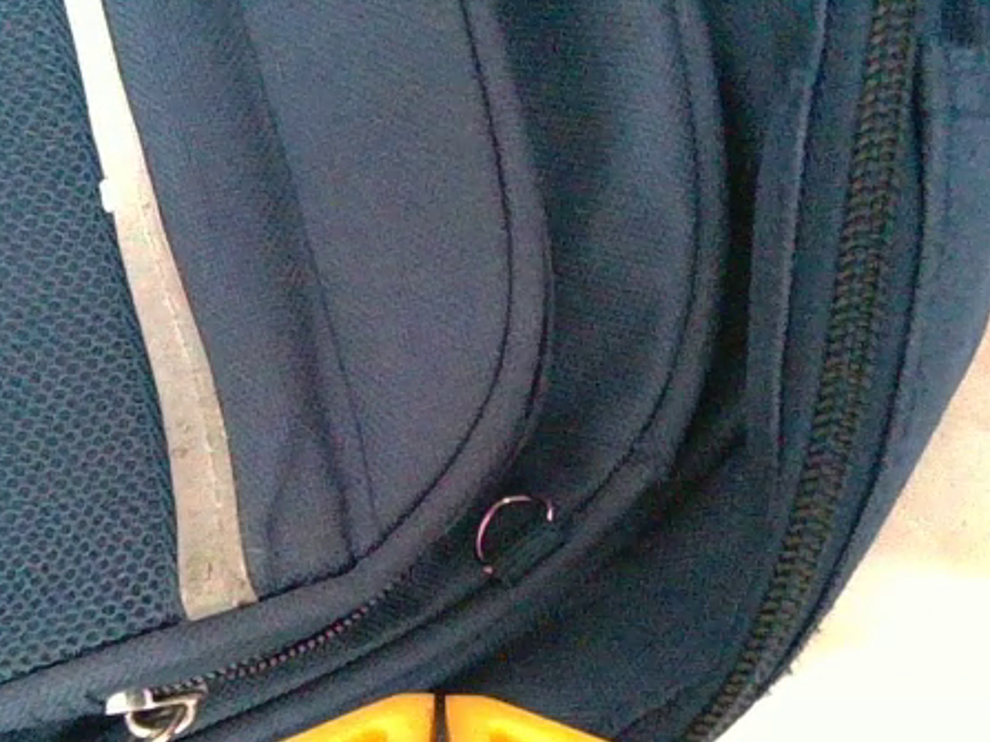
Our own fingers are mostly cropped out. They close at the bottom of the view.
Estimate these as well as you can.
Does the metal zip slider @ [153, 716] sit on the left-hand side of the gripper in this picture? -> yes
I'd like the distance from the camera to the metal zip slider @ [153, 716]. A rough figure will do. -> about 119 mm
